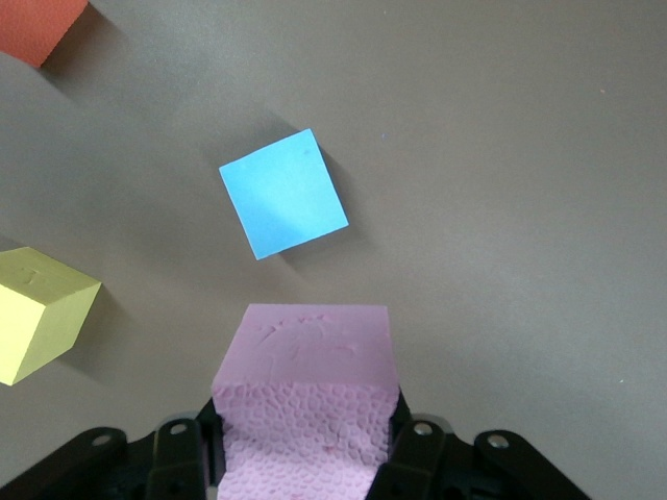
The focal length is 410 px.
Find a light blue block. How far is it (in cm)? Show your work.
Pixel: (281, 192)
Edge pixels: (264, 148), (302, 242)
Size in pixels = √((302 - 264)² + (242 - 148)²) = 101 px
True size ≈ 5.9 cm
Distance from the camera = focal length × true size / size in pixels = 410 × 5.9 / 101 = 24.0 cm
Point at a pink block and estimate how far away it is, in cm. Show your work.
Pixel: (306, 380)
Edge pixels: (215, 402), (396, 402)
Size in pixels = 396 - 215 = 181 px
True size ≈ 5.7 cm
Distance from the camera = focal length × true size / size in pixels = 410 × 5.7 / 181 = 12.9 cm
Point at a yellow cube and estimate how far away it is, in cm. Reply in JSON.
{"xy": [47, 297], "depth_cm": 25.6}
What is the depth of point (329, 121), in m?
0.29
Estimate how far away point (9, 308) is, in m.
0.25
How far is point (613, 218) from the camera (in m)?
0.30
